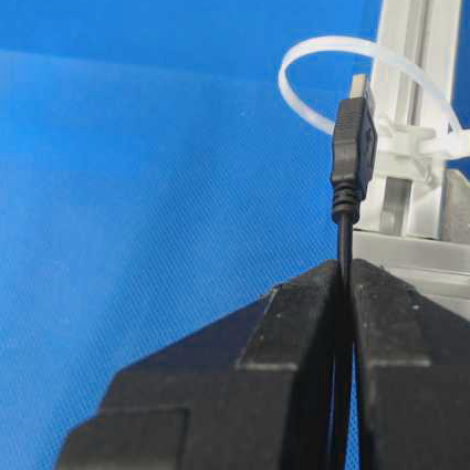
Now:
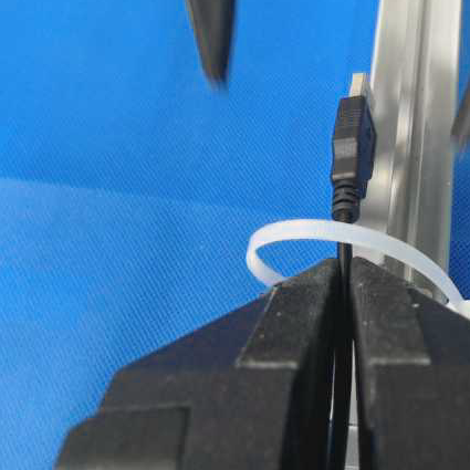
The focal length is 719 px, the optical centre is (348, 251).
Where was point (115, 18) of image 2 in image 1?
out of view
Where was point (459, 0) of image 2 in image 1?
out of view
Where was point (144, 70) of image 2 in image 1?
out of view
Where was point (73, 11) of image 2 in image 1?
out of view
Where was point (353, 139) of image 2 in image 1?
moved
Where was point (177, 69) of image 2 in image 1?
out of view
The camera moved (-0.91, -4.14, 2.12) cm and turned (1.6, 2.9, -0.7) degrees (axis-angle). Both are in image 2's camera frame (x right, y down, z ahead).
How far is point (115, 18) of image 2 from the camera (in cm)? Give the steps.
Same point in image 1: out of view, so can't triangulate
Depth by eye ≈ 28.8 cm
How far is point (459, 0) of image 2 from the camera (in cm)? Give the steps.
Same point in image 1: out of view, so can't triangulate
Depth by eye ≈ 26.4 cm
